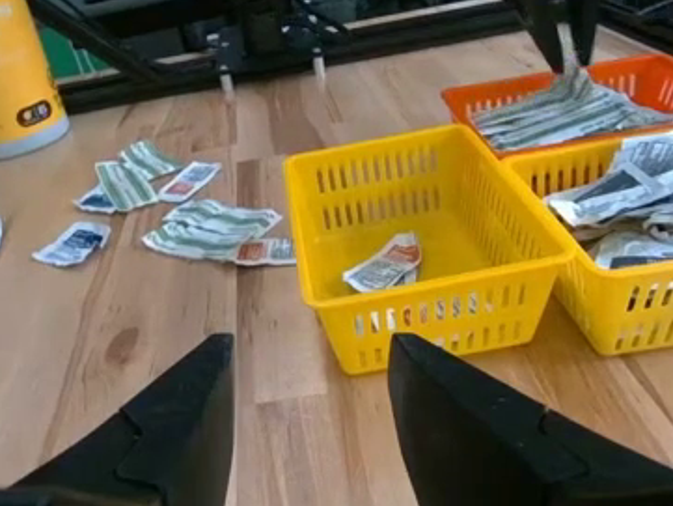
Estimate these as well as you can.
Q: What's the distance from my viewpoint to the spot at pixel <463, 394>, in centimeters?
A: 8.2 centimeters
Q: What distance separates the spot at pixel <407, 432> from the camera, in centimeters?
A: 9.7 centimeters
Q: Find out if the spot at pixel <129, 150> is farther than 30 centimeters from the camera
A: yep
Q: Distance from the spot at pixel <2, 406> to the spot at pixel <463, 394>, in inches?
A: 11.6 inches
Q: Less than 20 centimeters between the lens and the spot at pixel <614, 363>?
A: nope
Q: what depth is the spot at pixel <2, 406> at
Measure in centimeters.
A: 29.8 centimeters
